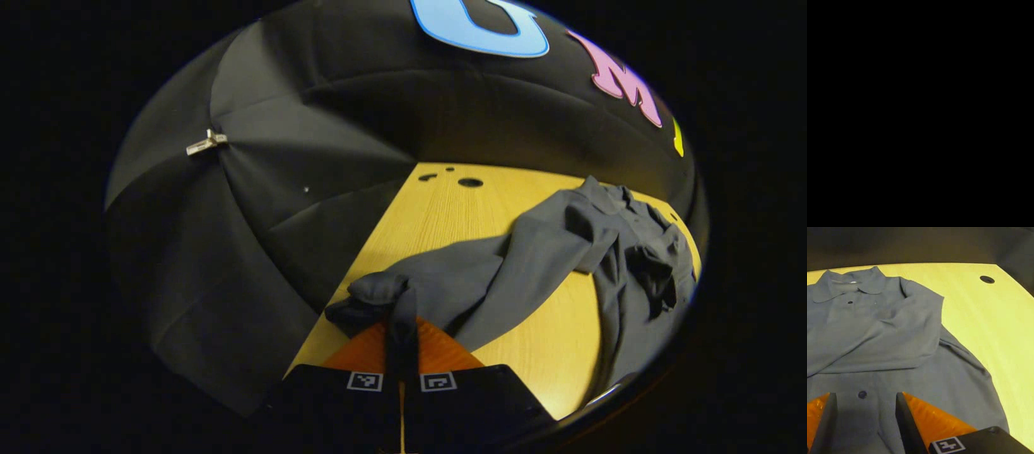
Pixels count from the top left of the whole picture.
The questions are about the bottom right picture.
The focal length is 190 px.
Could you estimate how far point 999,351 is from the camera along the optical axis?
377 mm

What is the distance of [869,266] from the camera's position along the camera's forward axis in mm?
583

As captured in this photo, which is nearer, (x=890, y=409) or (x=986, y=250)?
(x=890, y=409)

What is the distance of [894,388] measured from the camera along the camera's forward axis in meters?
0.296

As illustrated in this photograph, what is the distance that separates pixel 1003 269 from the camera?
715 mm

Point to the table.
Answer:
(1025, 336)

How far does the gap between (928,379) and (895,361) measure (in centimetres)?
6.8

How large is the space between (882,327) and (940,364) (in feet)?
0.480

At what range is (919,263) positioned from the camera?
0.630m

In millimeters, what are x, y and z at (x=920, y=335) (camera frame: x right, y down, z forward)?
(1, -11, 353)

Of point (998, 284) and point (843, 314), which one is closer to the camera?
point (843, 314)

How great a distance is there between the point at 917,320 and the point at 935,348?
0.083 metres

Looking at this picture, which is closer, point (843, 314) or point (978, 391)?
point (978, 391)

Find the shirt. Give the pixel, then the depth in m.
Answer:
(859,336), 0.356 m

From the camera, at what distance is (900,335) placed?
364mm

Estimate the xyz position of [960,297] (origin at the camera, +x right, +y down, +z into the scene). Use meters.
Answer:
(0.118, -0.130, 0.503)

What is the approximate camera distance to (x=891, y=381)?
1.002 feet

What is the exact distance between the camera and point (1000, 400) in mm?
298

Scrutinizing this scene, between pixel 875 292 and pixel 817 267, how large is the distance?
0.274 m
